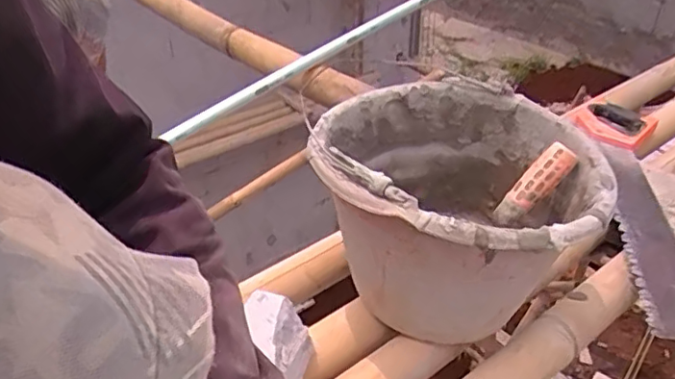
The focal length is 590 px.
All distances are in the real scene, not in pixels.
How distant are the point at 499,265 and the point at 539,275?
0.04 m

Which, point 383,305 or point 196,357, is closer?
point 196,357

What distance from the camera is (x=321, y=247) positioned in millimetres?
720

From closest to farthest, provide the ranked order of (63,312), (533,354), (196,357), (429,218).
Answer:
1. (63,312)
2. (196,357)
3. (429,218)
4. (533,354)

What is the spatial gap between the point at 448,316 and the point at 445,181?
0.669 ft

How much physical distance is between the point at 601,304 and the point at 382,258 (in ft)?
0.87

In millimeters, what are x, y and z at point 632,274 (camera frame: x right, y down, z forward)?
(329, 95, 658)

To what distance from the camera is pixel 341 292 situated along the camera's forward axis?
729 millimetres

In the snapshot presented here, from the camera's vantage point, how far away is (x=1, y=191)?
5.43 inches

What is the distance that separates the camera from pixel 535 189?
591mm

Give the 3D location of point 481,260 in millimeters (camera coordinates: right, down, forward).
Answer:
(123, 60, 504)

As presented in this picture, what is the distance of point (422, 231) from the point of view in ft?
1.60

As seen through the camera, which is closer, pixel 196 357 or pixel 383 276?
pixel 196 357

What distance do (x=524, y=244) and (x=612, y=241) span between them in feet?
1.21

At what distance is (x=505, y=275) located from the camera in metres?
0.52

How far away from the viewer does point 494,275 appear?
0.53 m

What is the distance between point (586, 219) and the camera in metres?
0.48

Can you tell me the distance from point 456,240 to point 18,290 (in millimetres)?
394

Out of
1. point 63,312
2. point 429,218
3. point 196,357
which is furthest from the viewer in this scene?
point 429,218

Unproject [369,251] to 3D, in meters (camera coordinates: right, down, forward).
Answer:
(0.032, 0.061, 0.580)

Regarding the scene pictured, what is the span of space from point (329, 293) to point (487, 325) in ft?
0.72

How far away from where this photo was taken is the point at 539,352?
56.6 centimetres

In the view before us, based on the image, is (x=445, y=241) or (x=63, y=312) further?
(x=445, y=241)
